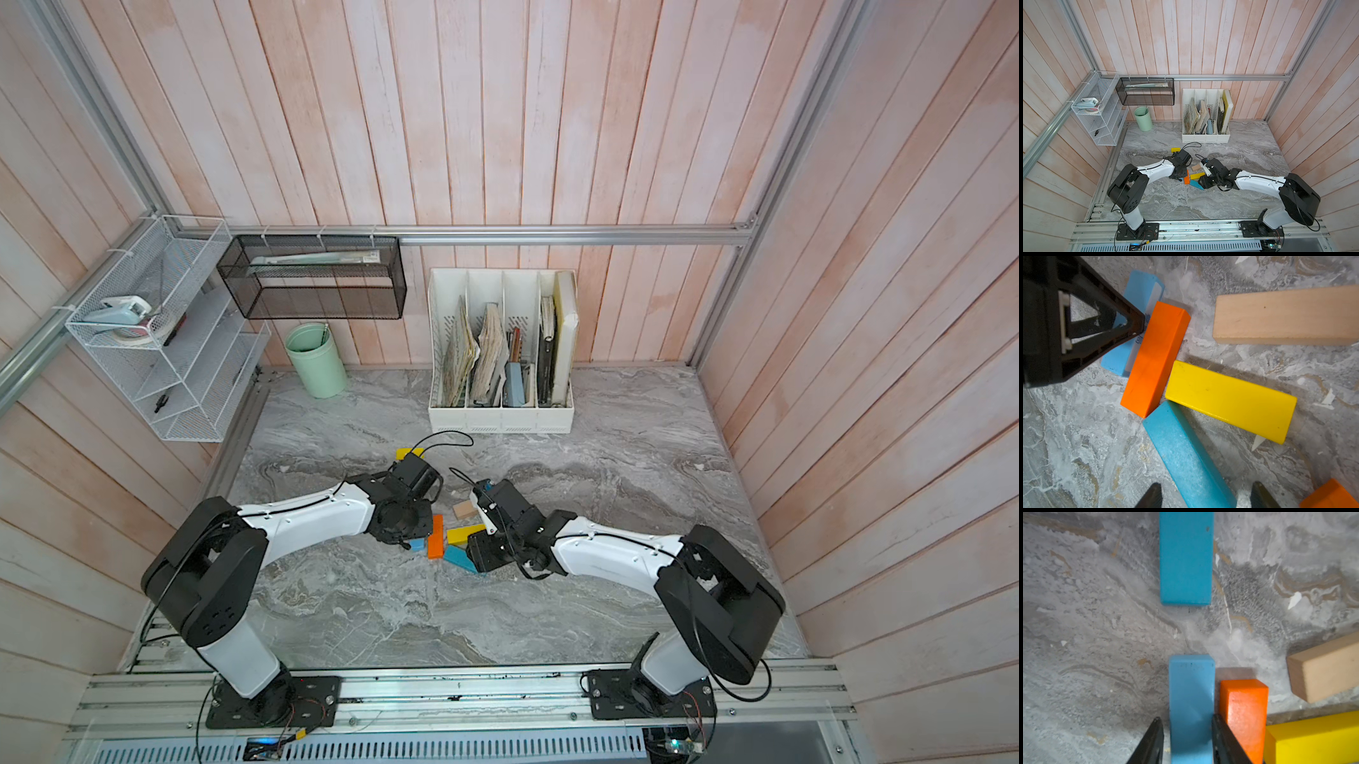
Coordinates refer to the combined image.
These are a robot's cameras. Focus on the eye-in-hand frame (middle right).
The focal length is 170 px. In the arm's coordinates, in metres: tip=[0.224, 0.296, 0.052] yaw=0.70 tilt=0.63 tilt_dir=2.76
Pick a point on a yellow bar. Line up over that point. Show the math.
Yellow bar: at (1230, 401)
Where the gripper would land: (1226, 469)
Offset right in the picture ≈ 0.007 m
Offset up in the picture ≈ 0.048 m
Picture right, in the arm's axes = (cos(yaw), sin(yaw)) = (cos(0.70), sin(0.70)) = (0.765, 0.644)
Picture up, in the arm's axes = (-sin(yaw), cos(yaw)) = (-0.644, 0.765)
Move = offset right × picture right + offset up × picture up = 0.007 × (0.765, 0.644) + 0.048 × (-0.644, 0.765) = (-0.026, 0.041) m
New position = tip + move = (0.224, 0.296) + (-0.026, 0.041) = (0.198, 0.337) m
Distance to move = √((-0.026)² + 0.041²) = 0.049 m
Lined up before the move (within 0.02 m)? 0.049 ≥ 0.02, so no
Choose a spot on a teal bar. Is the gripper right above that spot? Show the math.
Teal bar: at (1187, 461)
Where the gripper would land: (1226, 469)
Offset right in the picture ≈ -0.026 m
Offset up in the picture ≈ 0.006 m
Picture right, in the arm's axes = (cos(yaw), sin(yaw)) = (cos(0.70), sin(0.70)) = (0.765, 0.644)
Picture up, in the arm's axes = (-sin(yaw), cos(yaw)) = (-0.644, 0.765)
Move = offset right × picture right + offset up × picture up = -0.026 × (0.765, 0.644) + 0.006 × (-0.644, 0.765) = (-0.024, -0.012) m
New position = tip + move = (0.224, 0.296) + (-0.024, -0.012) = (0.200, 0.284) m
Distance to move = √((-0.024)² + (-0.012)²) = 0.027 m
Lined up (within 0.02 m)? 0.027 ≥ 0.02, so no
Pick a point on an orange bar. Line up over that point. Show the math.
Orange bar: at (1155, 356)
Where the gripper would land: (1226, 469)
Offset right in the picture ≈ -0.056 m
Offset up in the picture ≈ 0.082 m
Picture right, in the arm's axes = (cos(yaw), sin(yaw)) = (cos(0.70), sin(0.70)) = (0.765, 0.644)
Picture up, in the arm's axes = (-sin(yaw), cos(yaw)) = (-0.644, 0.765)
Move = offset right × picture right + offset up × picture up = -0.056 × (0.765, 0.644) + 0.082 × (-0.644, 0.765) = (-0.096, 0.027) m
New position = tip + move = (0.224, 0.296) + (-0.096, 0.027) = (0.128, 0.323) m
Distance to move = √((-0.096)² + 0.027²) = 0.100 m
Lined up before the move (within 0.02 m)? 0.100 ≥ 0.02, so no
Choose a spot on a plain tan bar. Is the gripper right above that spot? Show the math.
Plain tan bar: at (1289, 314)
Where the gripper would land: (1226, 469)
Offset right in the picture ≈ 0.045 m
Offset up in the picture ≈ 0.100 m
Picture right, in the arm's axes = (cos(yaw), sin(yaw)) = (cos(0.70), sin(0.70)) = (0.765, 0.644)
Picture up, in the arm's axes = (-sin(yaw), cos(yaw)) = (-0.644, 0.765)
Move = offset right × picture right + offset up × picture up = 0.045 × (0.765, 0.644) + 0.100 × (-0.644, 0.765) = (-0.030, 0.105) m
New position = tip + move = (0.224, 0.296) + (-0.030, 0.105) = (0.194, 0.401) m
Distance to move = √((-0.030)² + 0.105²) = 0.109 m
Lined up (within 0.02 m)? 0.109 ≥ 0.02, so no
